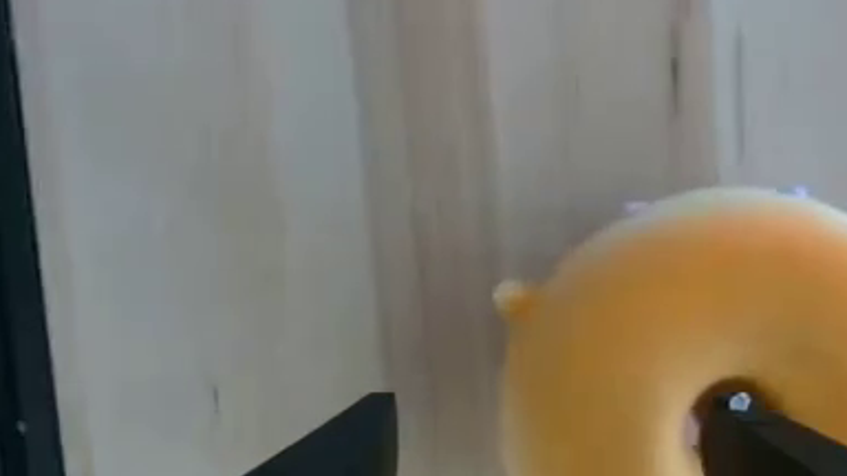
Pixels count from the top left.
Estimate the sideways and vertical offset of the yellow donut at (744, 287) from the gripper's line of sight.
That's 0.028 meters to the right and 0.019 meters up.
